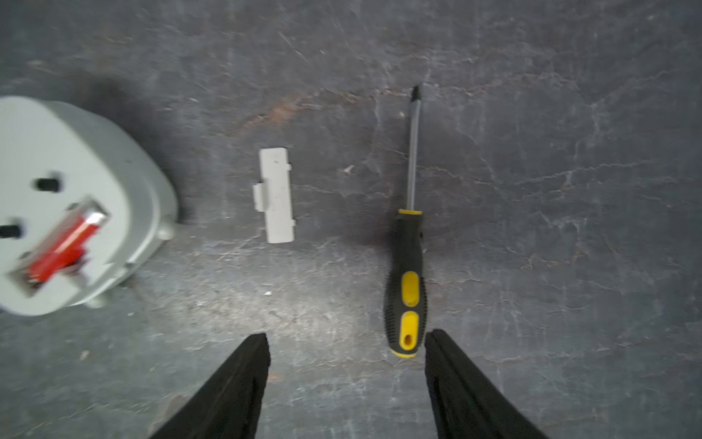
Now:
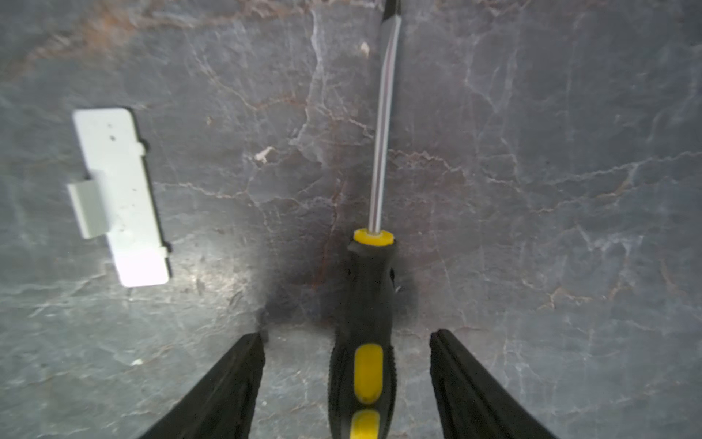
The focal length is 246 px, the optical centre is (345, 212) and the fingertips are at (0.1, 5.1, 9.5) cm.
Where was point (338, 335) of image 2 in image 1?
[390, 273]
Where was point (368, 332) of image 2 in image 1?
[409, 265]
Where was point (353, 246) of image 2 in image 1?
[398, 216]
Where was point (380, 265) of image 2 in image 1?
[414, 225]
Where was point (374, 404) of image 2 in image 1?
[415, 307]
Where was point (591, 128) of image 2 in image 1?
[536, 151]
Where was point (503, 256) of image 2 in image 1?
[491, 230]
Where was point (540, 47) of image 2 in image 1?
[497, 109]
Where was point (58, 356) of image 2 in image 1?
[226, 287]
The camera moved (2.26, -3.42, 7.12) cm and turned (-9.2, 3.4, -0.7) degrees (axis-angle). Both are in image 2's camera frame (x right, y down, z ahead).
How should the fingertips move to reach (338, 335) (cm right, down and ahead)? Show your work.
Same point in image 1: (390, 273)
Lens distortion: small
Corrected for the turn = (390, 273) rotated by (9.2, -3.4, 0.7) degrees = (374, 232)
Parallax in y = 232 − 335 = -103 px
Pixels from centre = 232 − 212 = 20 px
Depth = (focal length × move down − pixels from centre × move ahead) ÷ parallax = (246 × (-3.42) − 20 × 7.12) ÷ (-103) = (-841.32 − 142.4) ÷ (-103) = -983.72 ÷ (-103) = 9.6 cm
Right of the camera ≈ -0.3 cm
Down from the camera ≈ 4.5 cm
From the fingertips = (right, down, depth) − fingertips = (-0.3, 4.5, 9.6) − (0.1, 5.1, 9.5) = (-0.4, -0.6, 0.1) cm
Between the fingers? yes
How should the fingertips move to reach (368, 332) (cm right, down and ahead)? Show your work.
Same point in image 1: (409, 265)
Lens distortion: small
Corrected for the turn = (409, 265) rotated by (9.2, -3.4, 0.7) degrees = (392, 225)
Parallax in y = 225 − 332 = -107 px
Pixels from centre = 225 − 212 = 13 px
Depth = (focal length × move down − pixels from centre × move ahead) ÷ parallax = (246 × (-3.42) − 13 × 7.12) ÷ (-107) = (-841.32 − 92.56) ÷ (-107) = -933.88 ÷ (-107) = 8.7 cm
Right of the camera ≈ 0.8 cm
Down from the camera ≈ 4.0 cm
From the fingertips = (right, down, depth) − fingertips = (0.8, 4.0, 8.7) − (0.1, 5.1, 9.5) = (0.7, -1.1, -0.8) cm
Between the fingers? maybe
